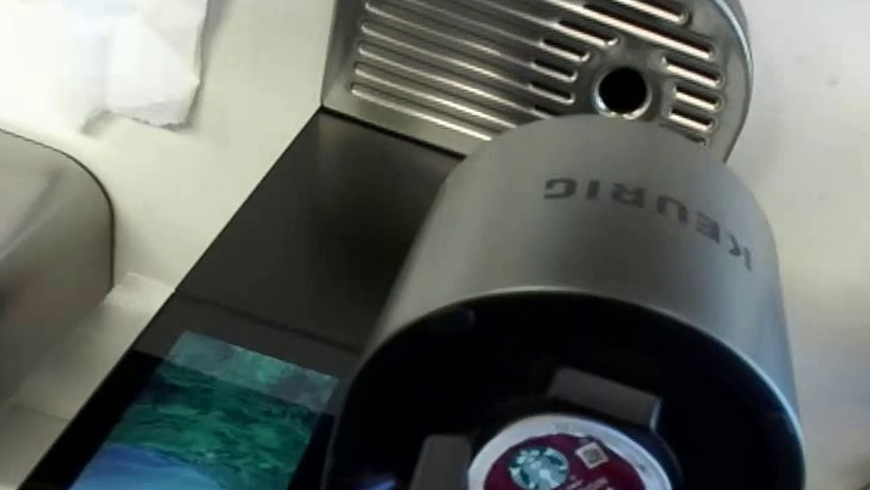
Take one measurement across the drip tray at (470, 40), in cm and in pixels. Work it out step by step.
Actual size ≈ 19.5 cm
Edges: (330, 45), (749, 47)
Size in pixels = √((749 − 330)² + (47 − 45)²) = 419 px
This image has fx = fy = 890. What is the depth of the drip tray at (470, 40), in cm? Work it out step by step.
Distance = focal length × actual size / size in pixels = 890 × 19.5 / 419 = 41.4 cm
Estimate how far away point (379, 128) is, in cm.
44.9
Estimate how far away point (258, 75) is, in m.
0.48
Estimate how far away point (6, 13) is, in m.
0.47
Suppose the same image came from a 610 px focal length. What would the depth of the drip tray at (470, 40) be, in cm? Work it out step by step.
Distance = focal length × actual size / size in pixels = 610 × 19.5 / 419 = 28.4 cm
